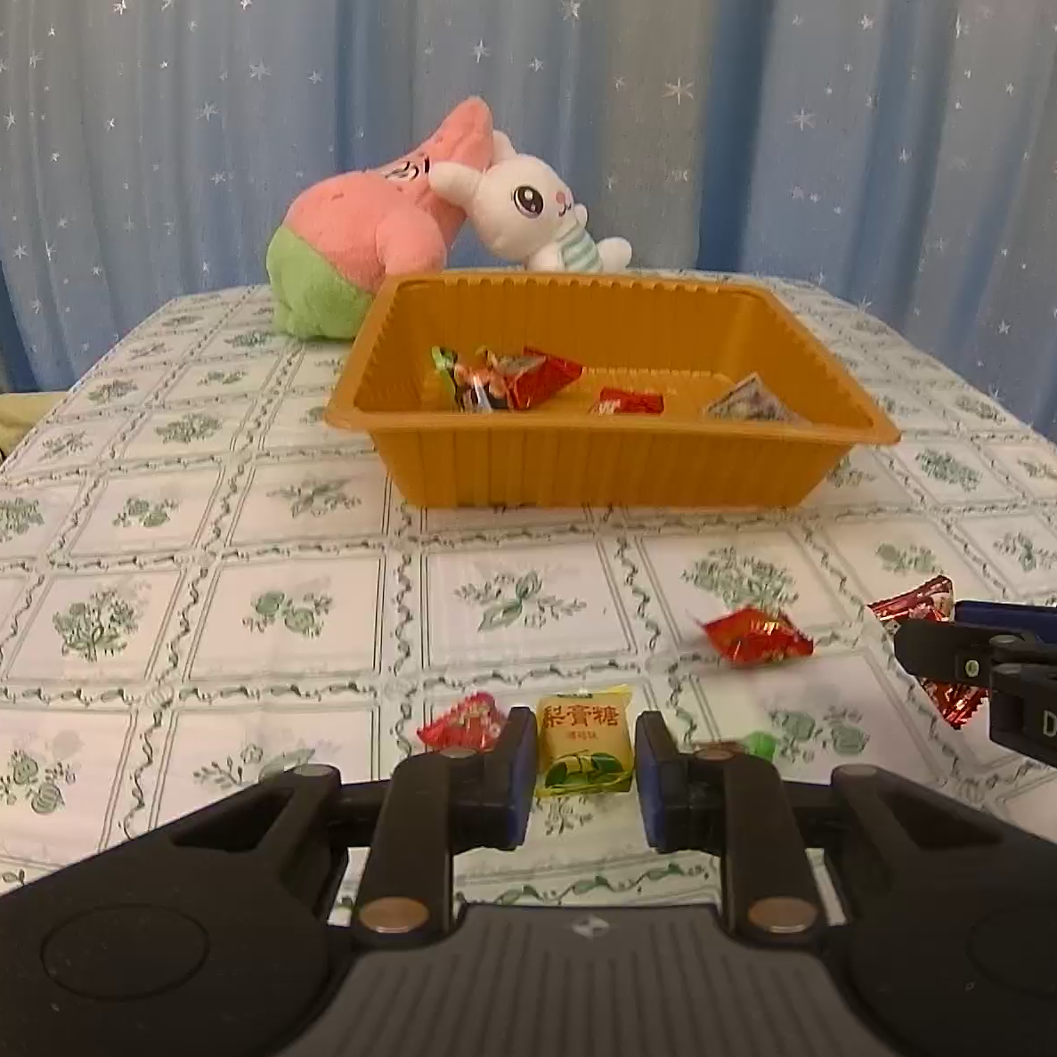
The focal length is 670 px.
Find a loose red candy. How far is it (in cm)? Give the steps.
Position in the image: (754, 637)
Opposite edges: (753, 607), (763, 665)
Span in the image = sqrt((763 - 753)**2 + (665 - 607)**2) = 59 px
Real span ~ 2.3 cm
Depth = focal length * real span / span in the image = 670 * 2.3 / 59 = 26.1 cm
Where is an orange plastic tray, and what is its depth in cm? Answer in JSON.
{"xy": [607, 463], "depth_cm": 30.4}
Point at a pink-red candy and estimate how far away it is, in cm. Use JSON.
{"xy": [464, 721], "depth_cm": 21.3}
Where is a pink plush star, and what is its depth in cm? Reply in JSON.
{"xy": [376, 231], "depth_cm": 42.3}
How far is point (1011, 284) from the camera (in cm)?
75.0
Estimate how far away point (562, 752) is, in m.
0.137
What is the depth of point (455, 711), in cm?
21.9
